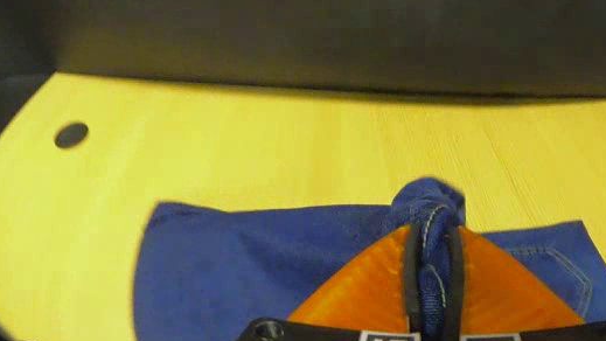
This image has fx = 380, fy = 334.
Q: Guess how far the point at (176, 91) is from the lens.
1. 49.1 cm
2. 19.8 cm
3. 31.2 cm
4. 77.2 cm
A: 1
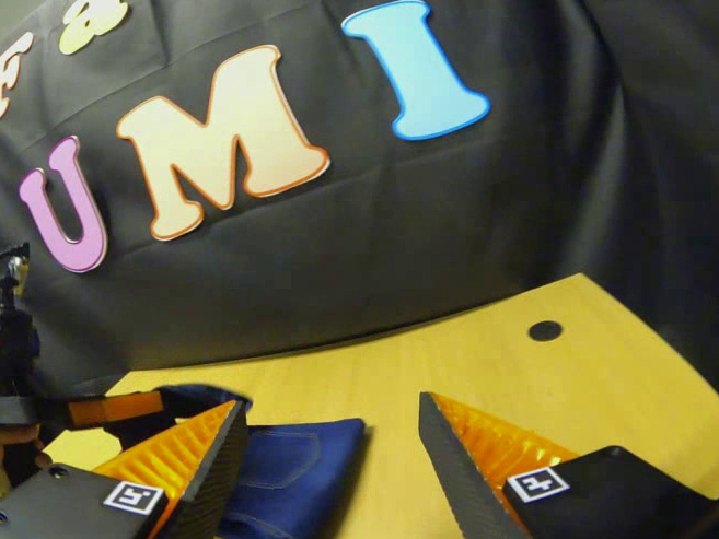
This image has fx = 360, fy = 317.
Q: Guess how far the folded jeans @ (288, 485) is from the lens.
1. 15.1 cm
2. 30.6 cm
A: 2
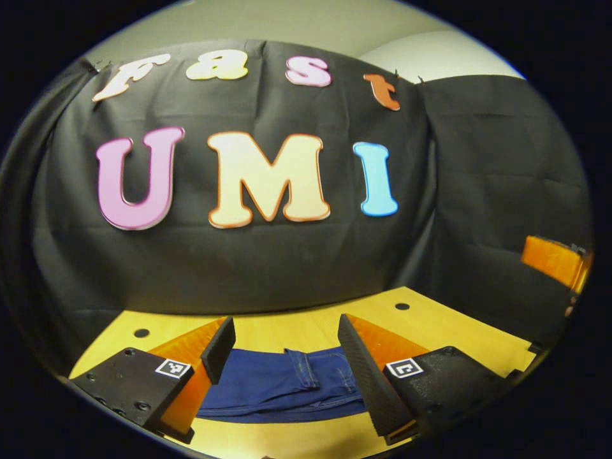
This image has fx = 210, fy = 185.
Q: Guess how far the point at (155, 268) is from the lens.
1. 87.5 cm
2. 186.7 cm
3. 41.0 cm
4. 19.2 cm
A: 3
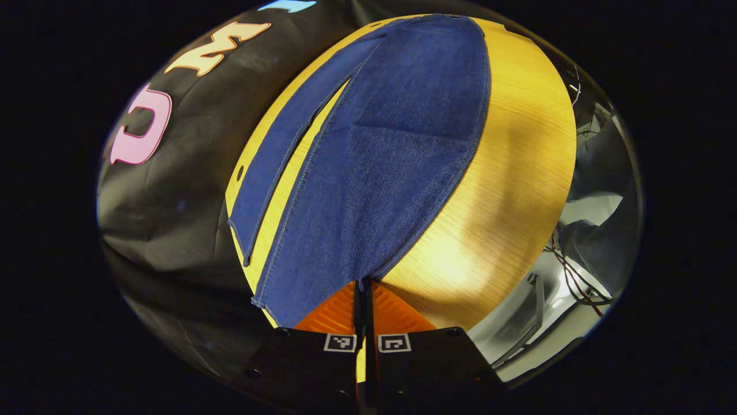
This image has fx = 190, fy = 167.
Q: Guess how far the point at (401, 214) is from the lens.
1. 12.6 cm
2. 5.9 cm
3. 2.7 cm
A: 1
